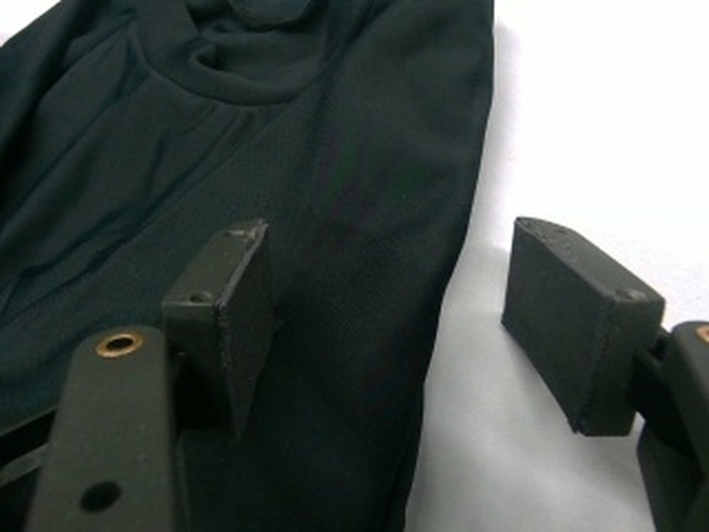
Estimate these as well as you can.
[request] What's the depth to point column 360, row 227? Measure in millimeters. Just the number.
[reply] 104
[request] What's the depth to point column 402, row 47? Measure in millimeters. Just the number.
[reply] 122
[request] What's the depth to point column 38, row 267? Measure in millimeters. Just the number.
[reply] 142
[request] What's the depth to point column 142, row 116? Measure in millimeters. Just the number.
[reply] 158
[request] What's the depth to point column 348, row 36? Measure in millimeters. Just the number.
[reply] 135
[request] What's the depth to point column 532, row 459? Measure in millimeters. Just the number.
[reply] 95
